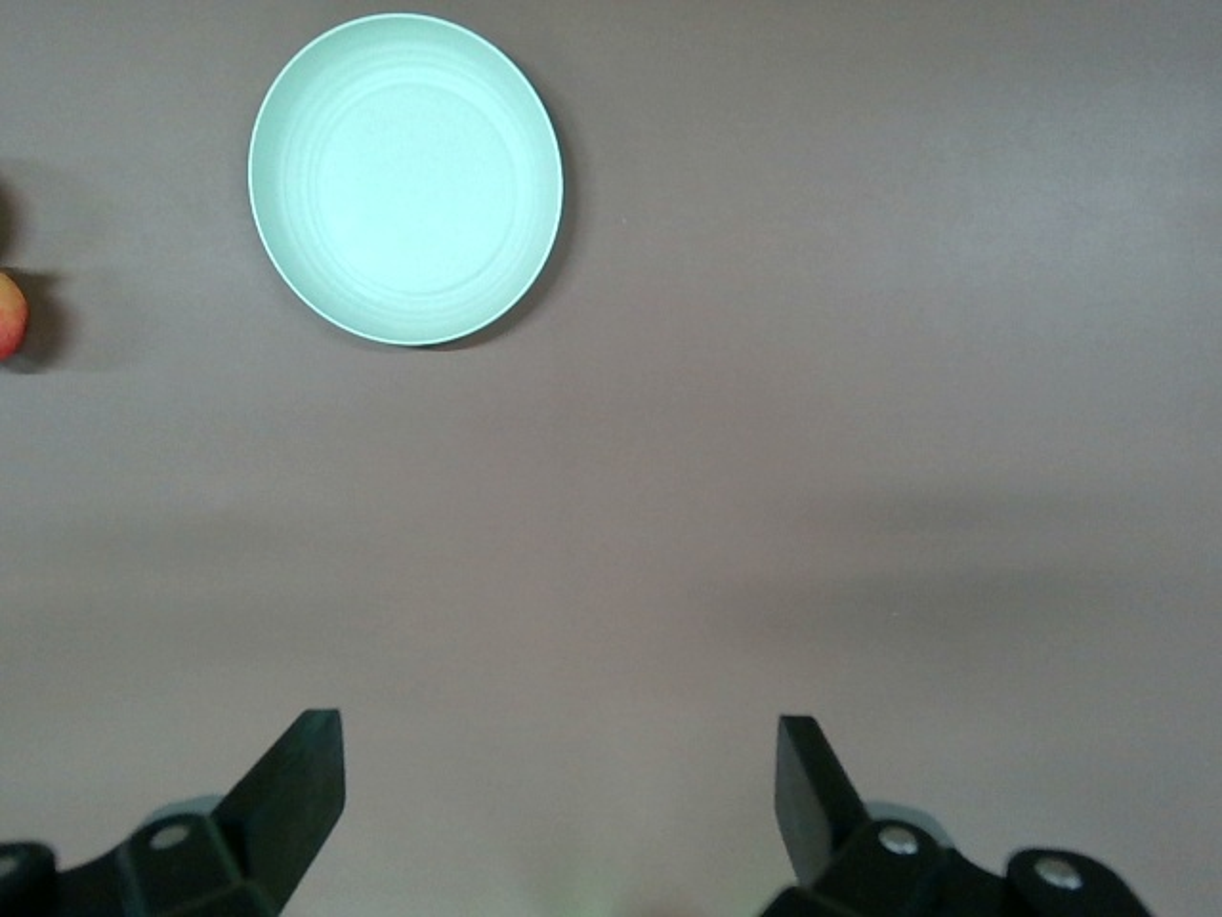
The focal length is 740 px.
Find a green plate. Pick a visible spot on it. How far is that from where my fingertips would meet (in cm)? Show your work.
Where the fingertips would meet: pixel (567, 730), depth: about 16.4 cm
Green plate: pixel (409, 180), depth: about 54.8 cm
Ahead = object depth - fingertip depth = 54.8 - 16.4 = 38.4 cm
Right of the fingertips: about -14.3 cm
Down from the fingertips: about -26.9 cm
Straight-line distance = sqrt(ahead^2 + right^2 + down^2) = sqrt(38.4^2 + (-14.3)^2 + (-26.9)^2) = 49.0 cm
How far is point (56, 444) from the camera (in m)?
0.592
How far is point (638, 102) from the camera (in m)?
0.539
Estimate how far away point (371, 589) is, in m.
0.610
